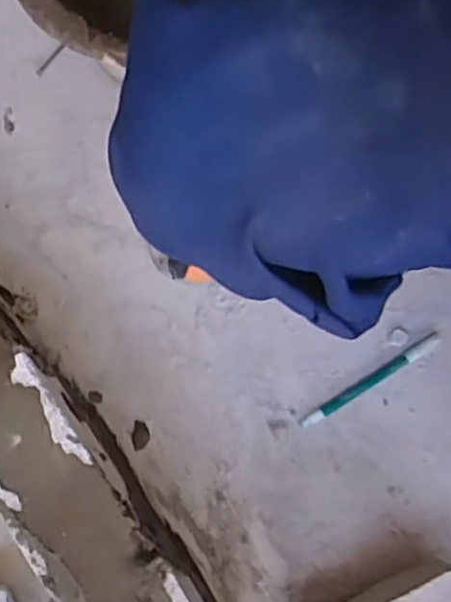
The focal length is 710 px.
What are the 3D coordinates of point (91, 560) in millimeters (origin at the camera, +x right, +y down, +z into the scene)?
(-90, 175, 463)

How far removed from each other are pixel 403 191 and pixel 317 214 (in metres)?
0.033

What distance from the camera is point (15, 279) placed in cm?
67.7

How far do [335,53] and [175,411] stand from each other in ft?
1.478

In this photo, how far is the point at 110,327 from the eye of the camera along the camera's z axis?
2.184 ft

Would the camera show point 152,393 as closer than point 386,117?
No

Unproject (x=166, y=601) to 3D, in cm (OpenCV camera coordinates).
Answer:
(-4.0, 20.2, 46.3)

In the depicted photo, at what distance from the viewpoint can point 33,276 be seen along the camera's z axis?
0.679 m

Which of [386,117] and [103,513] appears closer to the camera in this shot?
[386,117]

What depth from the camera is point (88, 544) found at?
0.466m

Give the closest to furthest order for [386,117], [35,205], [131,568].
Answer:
1. [386,117]
2. [131,568]
3. [35,205]

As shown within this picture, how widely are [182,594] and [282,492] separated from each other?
0.621ft

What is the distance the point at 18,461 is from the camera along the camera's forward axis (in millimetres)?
478

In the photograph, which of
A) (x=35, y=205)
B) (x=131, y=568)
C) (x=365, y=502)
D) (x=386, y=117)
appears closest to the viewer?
(x=386, y=117)

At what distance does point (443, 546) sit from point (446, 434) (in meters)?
0.098

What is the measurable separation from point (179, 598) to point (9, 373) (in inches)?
7.68

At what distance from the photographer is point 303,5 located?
0.795ft

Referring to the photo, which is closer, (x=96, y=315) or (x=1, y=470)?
(x=1, y=470)

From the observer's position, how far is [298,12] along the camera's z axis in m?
0.240

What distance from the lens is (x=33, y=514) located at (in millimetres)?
469

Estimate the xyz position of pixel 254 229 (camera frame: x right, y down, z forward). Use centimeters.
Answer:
(1.0, -2.4, 24.9)

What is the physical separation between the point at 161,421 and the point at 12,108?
0.354 metres

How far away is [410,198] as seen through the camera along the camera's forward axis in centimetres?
25.9
